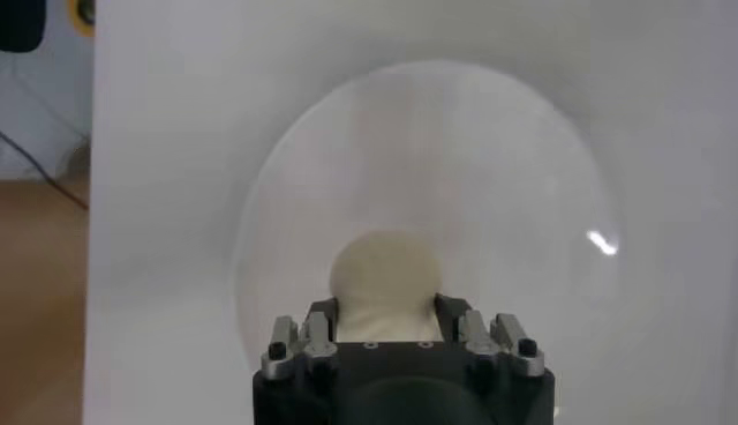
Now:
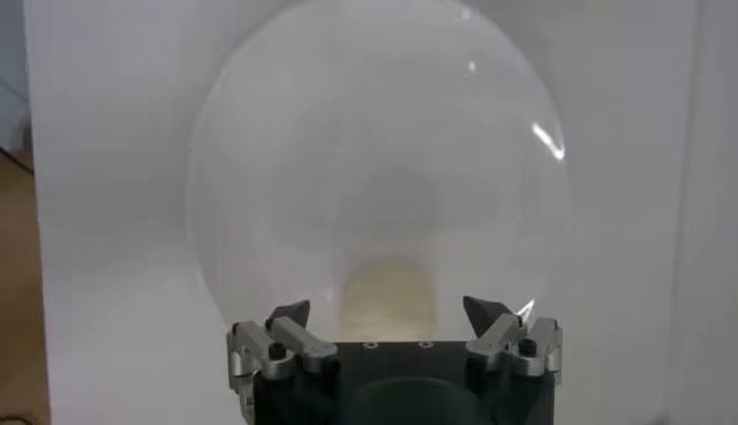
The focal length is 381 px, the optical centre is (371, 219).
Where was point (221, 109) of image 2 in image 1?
[272, 180]
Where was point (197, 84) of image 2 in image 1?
[249, 153]
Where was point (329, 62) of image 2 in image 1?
[378, 133]
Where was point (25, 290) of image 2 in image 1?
[56, 311]
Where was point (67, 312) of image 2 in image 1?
[107, 376]
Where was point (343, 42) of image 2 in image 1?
[393, 113]
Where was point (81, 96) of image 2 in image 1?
[138, 163]
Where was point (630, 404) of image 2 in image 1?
out of view
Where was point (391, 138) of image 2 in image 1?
[436, 207]
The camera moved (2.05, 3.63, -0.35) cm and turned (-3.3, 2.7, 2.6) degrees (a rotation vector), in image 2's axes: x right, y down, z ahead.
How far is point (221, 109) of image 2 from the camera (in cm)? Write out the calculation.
Same point in image 1: (272, 180)
Lens distortion: small
Without the rotation = (272, 180) rotated by (3.3, -2.7, -2.6) degrees = (250, 162)
Parallax in y = 162 - 109 = 53 px
Pixels from centre = 162 - 219 = -57 px
Depth = (focal length * move down - pixels from centre * move ahead) / parallax = (381 * 3.63 - (-57) * (-0.35)) / 53 = (1383.03 - 19.95) / 53 = 1363.08 / 53 = 25.7 cm
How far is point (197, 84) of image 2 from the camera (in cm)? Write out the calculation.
Same point in image 1: (249, 153)
Lens distortion: small
Without the rotation = (249, 153) rotated by (3.3, -2.7, -2.6) degrees = (224, 135)
Parallax in y = 135 - 84 = 51 px
Pixels from centre = 135 - 219 = -84 px
Depth = (focal length * move down - pixels from centre * move ahead) / parallax = (381 * 3.63 - (-84) * (-0.35)) / 51 = (1383.03 - 29.4) / 51 = 1353.63 / 51 = 26.5 cm
